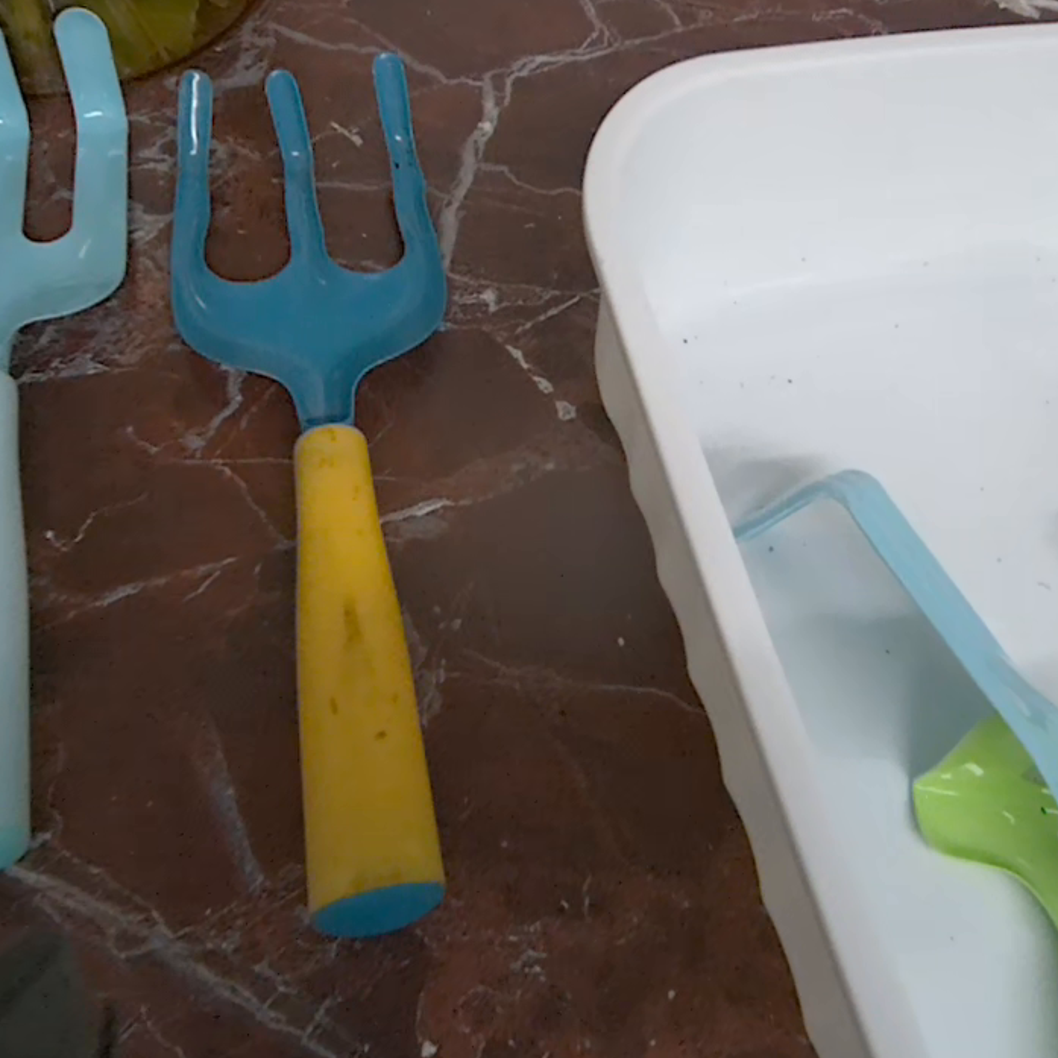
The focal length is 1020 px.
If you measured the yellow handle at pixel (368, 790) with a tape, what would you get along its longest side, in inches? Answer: 4.0 in, roughly.
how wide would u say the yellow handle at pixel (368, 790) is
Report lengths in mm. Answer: About 22 mm, judging by the image.
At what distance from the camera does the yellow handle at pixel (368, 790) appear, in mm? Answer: Approximately 194 mm.
